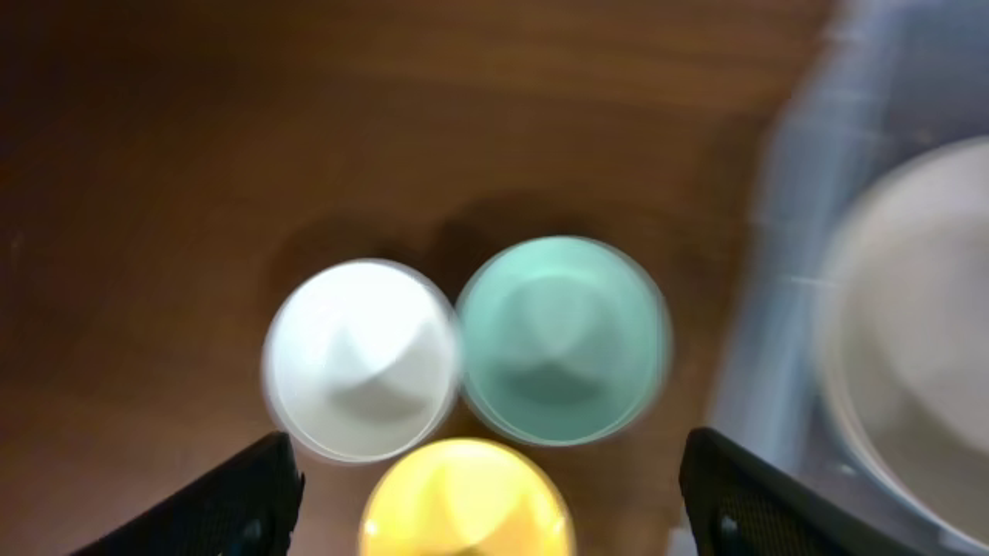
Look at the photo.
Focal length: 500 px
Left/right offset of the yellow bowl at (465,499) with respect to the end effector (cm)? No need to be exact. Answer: Best guess: 2 cm to the left.
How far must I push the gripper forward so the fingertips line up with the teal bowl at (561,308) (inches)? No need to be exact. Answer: Estimated 9 in.
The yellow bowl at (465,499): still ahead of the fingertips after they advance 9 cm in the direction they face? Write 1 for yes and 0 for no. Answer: 1
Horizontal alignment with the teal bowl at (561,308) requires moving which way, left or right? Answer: Right, I think.
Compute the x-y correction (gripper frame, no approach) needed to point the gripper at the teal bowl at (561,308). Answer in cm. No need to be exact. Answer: You'd move 4 cm to the right and 10 cm down.
